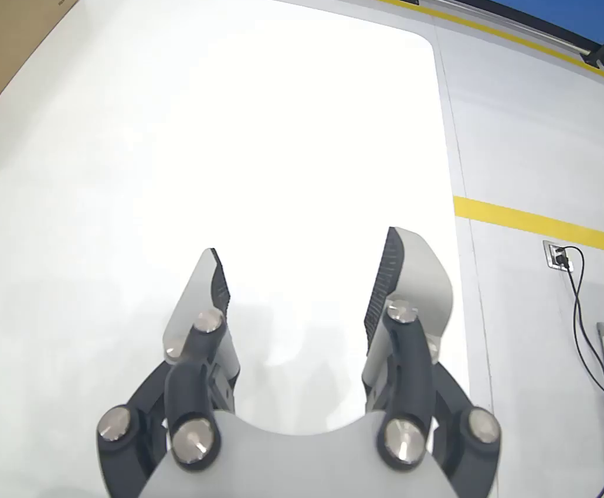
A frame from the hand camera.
**Question:** Of the floor socket at (558, 256) and pixel (516, 50), which sits deeper in the scene?
[A] pixel (516, 50)
[B] the floor socket at (558, 256)
**Answer:** [A] pixel (516, 50)

**Question:** How far back from the lens is pixel (529, 231)?
[A] 22 inches
[B] 41 inches
**Answer:** [B] 41 inches

**Question:** Depth estimate for pixel (87, 288), please.
[A] 12 inches
[B] 5 inches
[C] 8 inches
**Answer:** [C] 8 inches

**Question:** the depth at pixel (145, 218)?
[A] 9 inches
[B] 13 inches
**Answer:** [A] 9 inches

**Question:** How much extra distance from the camera does pixel (481, 88) have compared with pixel (321, 219)?
[A] 25 inches
[B] 14 inches
[C] 47 inches
**Answer:** [C] 47 inches

**Question:** i need the depth for pixel (21, 422)
[A] 4 inches
[B] 7 inches
**Answer:** [B] 7 inches

